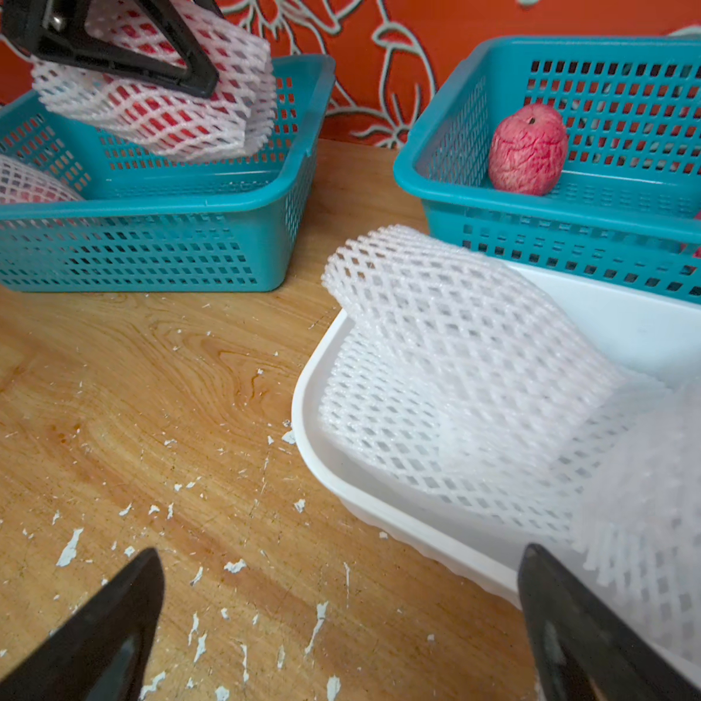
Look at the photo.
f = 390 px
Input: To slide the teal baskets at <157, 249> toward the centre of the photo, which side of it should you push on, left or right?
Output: left
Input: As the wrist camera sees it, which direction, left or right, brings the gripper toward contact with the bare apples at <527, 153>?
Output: right
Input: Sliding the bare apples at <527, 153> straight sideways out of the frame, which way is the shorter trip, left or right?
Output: right
